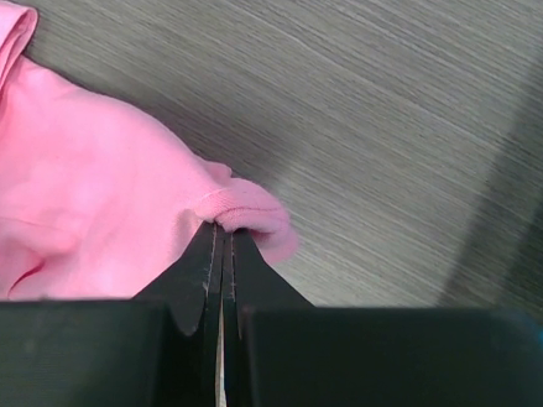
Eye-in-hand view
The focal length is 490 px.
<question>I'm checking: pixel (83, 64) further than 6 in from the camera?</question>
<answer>Yes</answer>
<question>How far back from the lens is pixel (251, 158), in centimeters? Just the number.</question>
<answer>31.4</answer>
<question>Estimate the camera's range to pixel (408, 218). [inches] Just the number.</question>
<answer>12.5</answer>
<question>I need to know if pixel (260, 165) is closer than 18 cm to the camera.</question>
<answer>No</answer>
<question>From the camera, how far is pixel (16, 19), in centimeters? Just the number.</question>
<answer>29.1</answer>
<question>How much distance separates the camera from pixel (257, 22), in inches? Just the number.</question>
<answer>12.1</answer>
